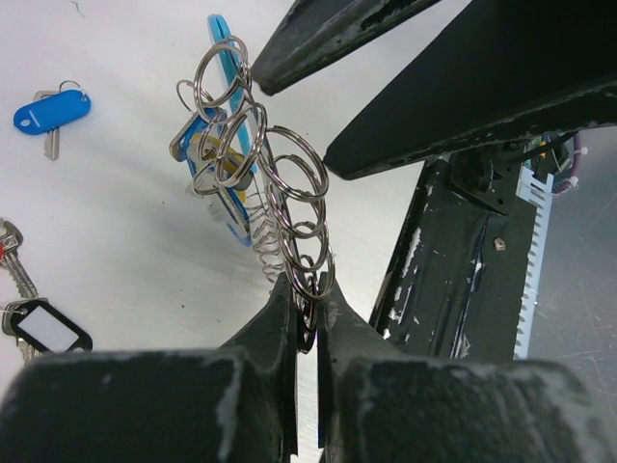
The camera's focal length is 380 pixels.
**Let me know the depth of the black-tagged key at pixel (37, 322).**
roughly 21.6 centimetres

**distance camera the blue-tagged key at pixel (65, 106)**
roughly 25.5 centimetres

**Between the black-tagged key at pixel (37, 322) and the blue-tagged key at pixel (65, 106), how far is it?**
roughly 14.4 centimetres

